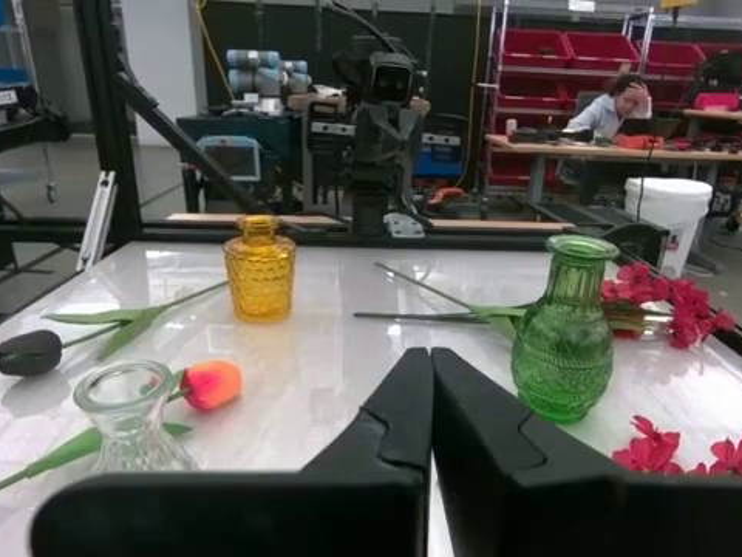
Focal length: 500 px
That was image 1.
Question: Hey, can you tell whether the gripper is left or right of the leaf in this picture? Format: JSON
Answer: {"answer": "right"}

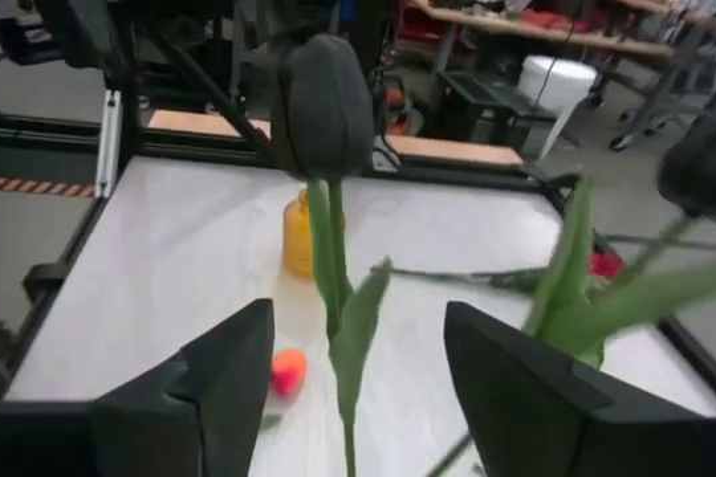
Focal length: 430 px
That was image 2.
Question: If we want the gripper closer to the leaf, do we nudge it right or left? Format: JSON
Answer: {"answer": "right"}

